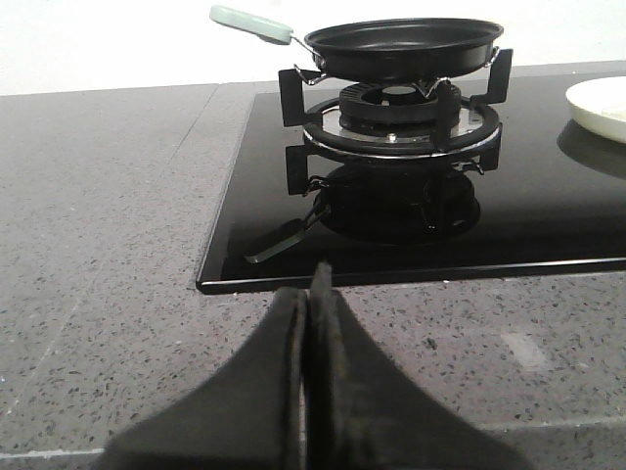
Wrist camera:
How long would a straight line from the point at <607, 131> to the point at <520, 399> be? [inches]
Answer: approx. 11.5 in
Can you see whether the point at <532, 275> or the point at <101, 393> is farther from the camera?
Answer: the point at <532, 275>
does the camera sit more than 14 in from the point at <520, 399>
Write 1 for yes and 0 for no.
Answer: 0
